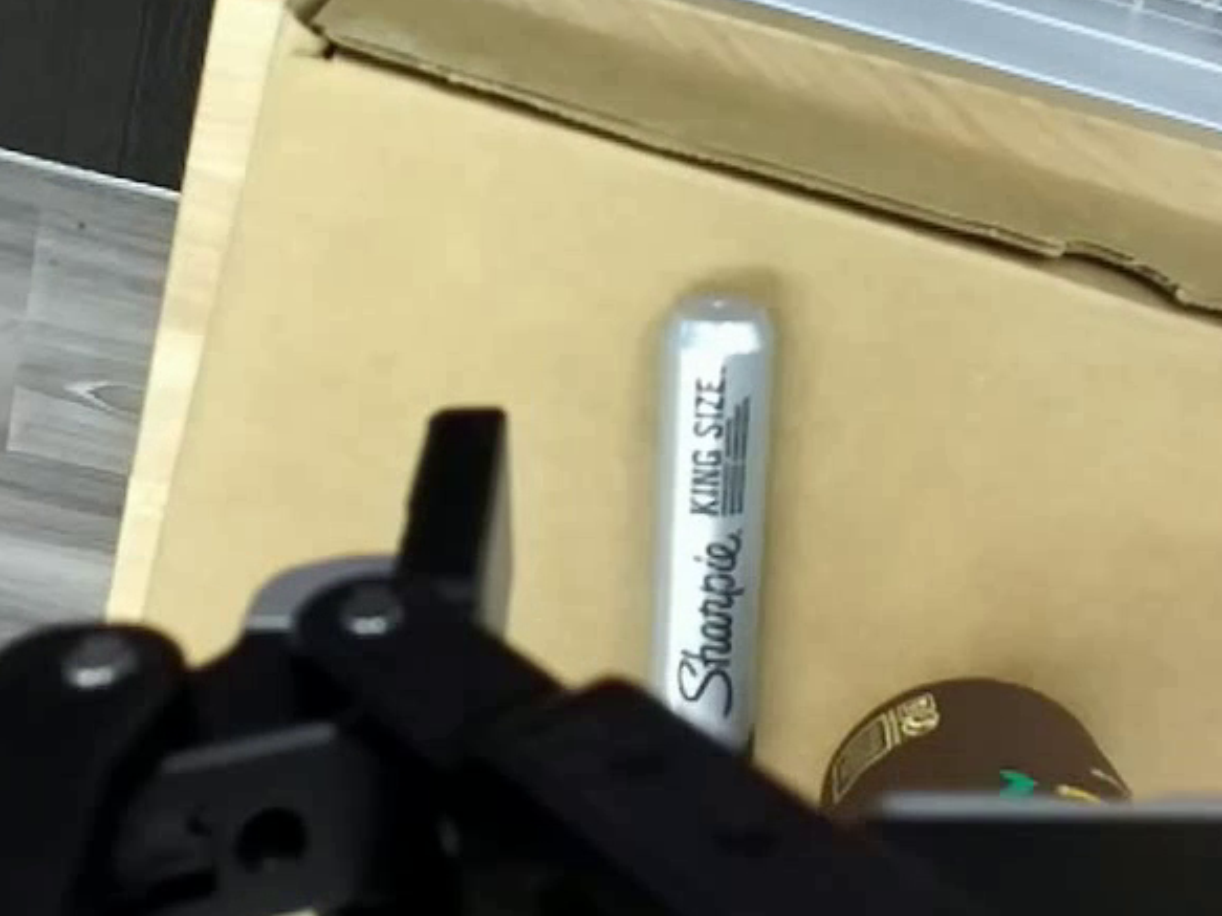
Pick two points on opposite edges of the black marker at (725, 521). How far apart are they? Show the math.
Physical size ≈ 2.0 cm
Endpoints: (659, 519), (763, 523)
Apparent size = √((763 - 659)² + (523 - 519)²) = 104 px
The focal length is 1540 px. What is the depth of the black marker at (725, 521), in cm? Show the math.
Distance = focal length × physical size / apparent size = 1540 × 2.0 / 104 = 29.6 cm
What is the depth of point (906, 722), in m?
0.31
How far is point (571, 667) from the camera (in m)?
0.31
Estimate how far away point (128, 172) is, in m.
1.26
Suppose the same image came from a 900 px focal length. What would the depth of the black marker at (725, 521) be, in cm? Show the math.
Distance = focal length × physical size / apparent size = 900 × 2.0 / 104 = 17.3 cm
